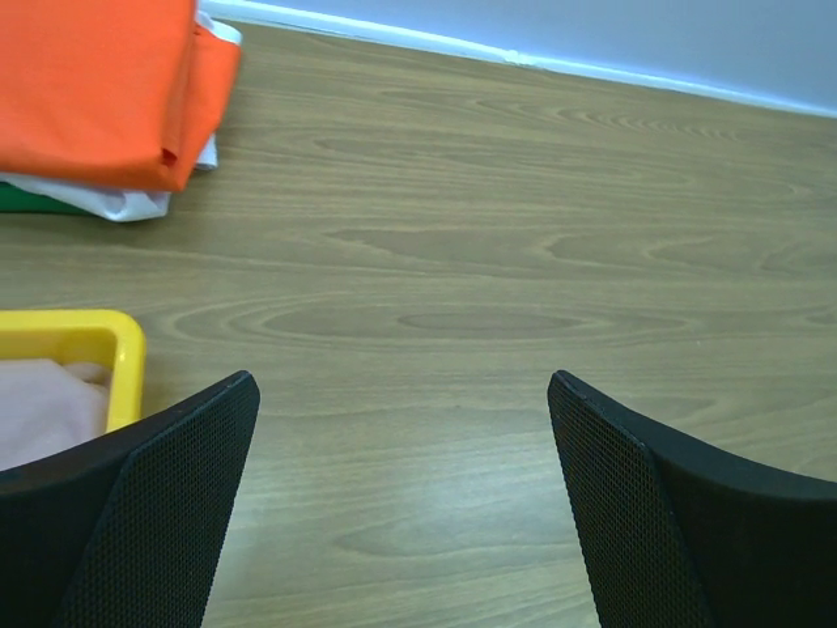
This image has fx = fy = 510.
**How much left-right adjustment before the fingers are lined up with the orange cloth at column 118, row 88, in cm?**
18.4 cm to the left.

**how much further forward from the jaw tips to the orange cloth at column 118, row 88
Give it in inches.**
9.2 in.

